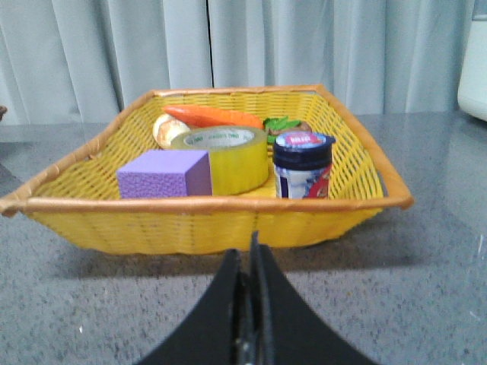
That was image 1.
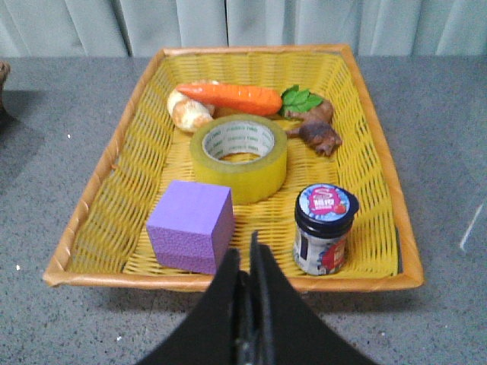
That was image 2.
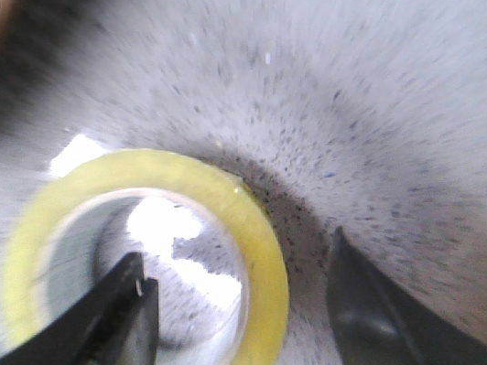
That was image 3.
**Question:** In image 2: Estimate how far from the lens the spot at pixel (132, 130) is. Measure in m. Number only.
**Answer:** 0.452

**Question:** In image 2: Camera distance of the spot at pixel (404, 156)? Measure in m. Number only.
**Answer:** 0.475

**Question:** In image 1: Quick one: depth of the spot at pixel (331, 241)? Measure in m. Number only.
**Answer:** 0.319

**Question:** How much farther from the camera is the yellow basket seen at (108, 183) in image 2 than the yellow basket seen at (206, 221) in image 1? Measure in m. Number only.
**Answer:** 0.120

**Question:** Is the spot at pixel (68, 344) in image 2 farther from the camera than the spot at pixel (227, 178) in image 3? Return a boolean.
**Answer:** True

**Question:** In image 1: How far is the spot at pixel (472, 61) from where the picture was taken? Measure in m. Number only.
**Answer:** 0.616

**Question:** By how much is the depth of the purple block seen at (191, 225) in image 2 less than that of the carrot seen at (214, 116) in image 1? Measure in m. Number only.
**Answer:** 0.200

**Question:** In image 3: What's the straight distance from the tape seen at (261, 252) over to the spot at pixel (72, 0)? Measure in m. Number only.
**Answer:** 0.153

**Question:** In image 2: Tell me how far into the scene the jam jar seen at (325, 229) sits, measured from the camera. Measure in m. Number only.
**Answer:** 0.291

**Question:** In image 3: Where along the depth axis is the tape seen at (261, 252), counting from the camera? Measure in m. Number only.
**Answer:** 0.171

